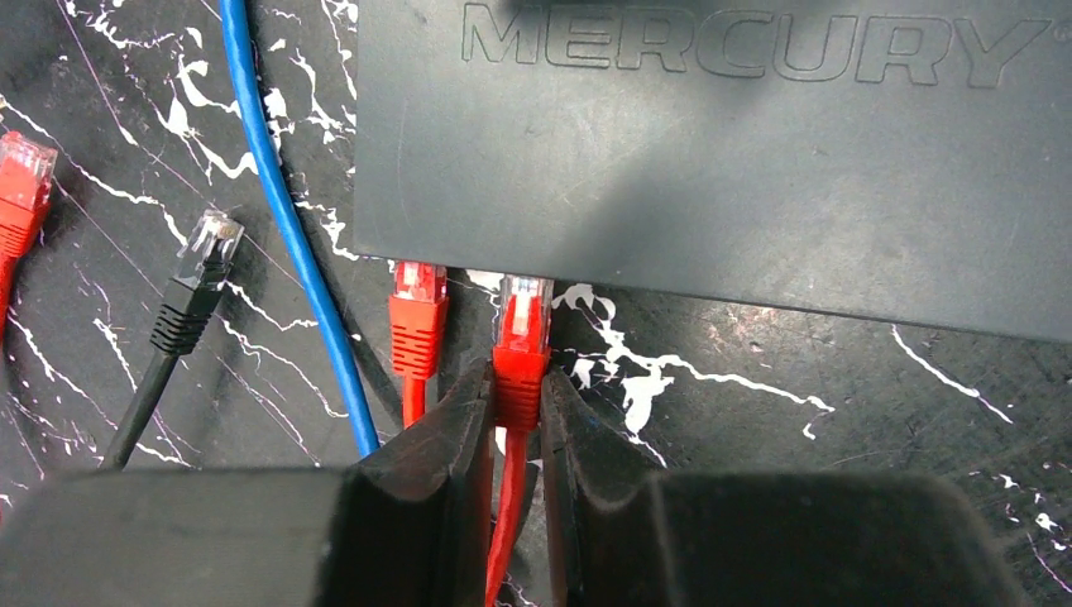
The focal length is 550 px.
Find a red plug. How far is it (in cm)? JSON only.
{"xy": [419, 300], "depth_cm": 13.5}
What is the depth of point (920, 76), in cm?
9.8
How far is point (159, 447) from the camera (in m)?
0.19
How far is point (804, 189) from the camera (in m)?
0.10
